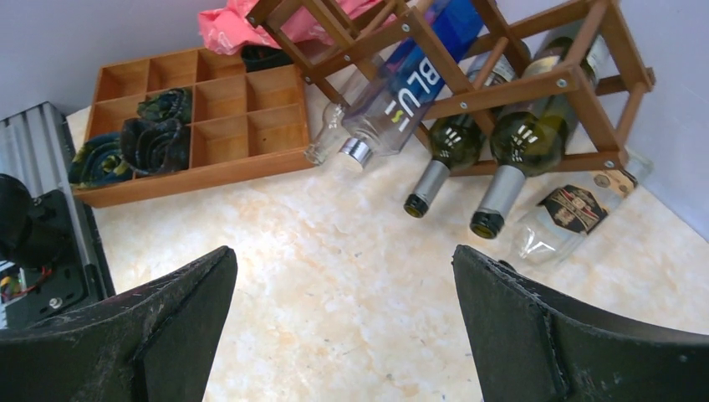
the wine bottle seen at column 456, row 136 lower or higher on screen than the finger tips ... higher
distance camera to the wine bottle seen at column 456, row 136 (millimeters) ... 442
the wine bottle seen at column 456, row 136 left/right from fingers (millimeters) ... 130 right
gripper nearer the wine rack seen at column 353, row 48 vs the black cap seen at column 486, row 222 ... black cap
